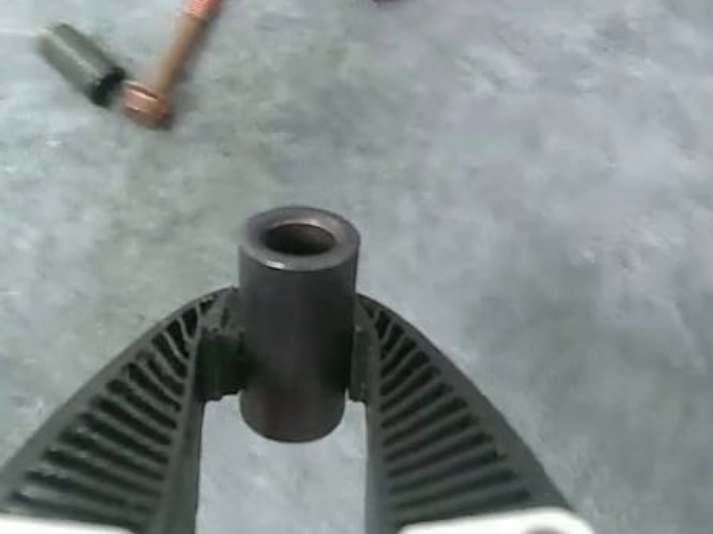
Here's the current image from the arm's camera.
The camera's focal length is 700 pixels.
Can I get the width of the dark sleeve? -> Around 0.020 metres
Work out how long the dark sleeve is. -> Around 0.041 metres
